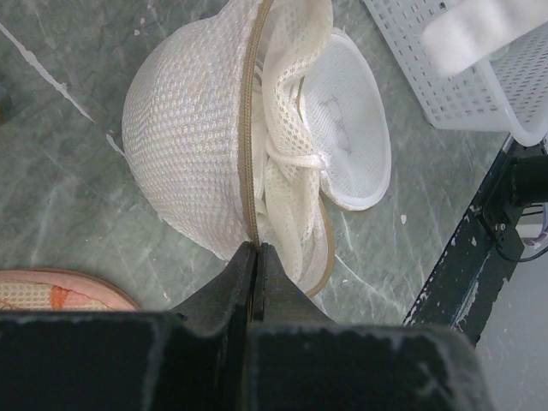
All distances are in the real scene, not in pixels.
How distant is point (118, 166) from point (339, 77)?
214mm

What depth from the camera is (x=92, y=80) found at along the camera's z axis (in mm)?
251

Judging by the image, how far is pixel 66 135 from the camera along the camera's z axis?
9.46 inches

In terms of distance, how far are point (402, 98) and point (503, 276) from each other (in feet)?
0.902

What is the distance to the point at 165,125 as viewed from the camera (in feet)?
0.500

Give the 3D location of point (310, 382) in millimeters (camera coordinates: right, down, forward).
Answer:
(3, 15, 31)

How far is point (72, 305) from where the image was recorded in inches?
8.32

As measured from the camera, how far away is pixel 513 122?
12.76 inches

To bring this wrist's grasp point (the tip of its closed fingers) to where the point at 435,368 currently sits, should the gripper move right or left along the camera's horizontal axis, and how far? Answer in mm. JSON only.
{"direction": "right", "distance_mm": 19}

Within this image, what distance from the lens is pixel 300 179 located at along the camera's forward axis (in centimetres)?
15.1

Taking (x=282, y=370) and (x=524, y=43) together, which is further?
(x=524, y=43)

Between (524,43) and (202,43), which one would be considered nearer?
(202,43)

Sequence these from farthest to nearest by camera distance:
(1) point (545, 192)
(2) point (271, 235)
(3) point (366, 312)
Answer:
(1) point (545, 192)
(3) point (366, 312)
(2) point (271, 235)

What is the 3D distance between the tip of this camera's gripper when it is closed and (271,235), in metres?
0.008

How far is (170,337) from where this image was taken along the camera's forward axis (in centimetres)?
3.6

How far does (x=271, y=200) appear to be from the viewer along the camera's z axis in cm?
15.3

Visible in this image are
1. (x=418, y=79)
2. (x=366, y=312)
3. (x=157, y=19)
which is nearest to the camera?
(x=157, y=19)

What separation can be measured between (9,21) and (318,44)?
0.210m

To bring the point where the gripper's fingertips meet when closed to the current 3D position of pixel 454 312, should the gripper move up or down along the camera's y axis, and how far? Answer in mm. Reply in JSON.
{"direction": "down", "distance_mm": 106}

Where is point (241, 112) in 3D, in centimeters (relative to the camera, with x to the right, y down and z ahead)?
(-1.1, -3.2, 12.9)

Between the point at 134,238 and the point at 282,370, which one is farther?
the point at 134,238

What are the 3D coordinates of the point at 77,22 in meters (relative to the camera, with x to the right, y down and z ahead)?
(-0.133, -0.124, 0.249)

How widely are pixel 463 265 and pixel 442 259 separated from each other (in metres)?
0.039

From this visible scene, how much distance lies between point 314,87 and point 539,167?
1.093ft

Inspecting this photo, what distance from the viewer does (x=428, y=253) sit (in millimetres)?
413

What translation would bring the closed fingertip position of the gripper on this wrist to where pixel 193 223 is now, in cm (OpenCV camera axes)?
(-3.0, -1.1, 1.5)

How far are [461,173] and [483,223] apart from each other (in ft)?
0.231
